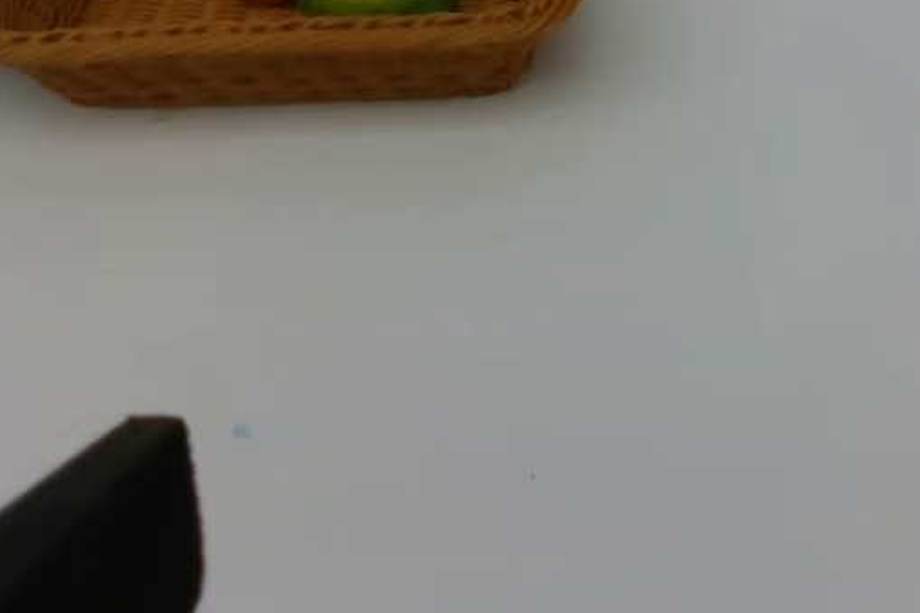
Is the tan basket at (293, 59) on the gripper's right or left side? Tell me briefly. Looks like left.
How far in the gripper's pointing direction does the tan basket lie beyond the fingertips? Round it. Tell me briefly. 15 in in the pointing direction.
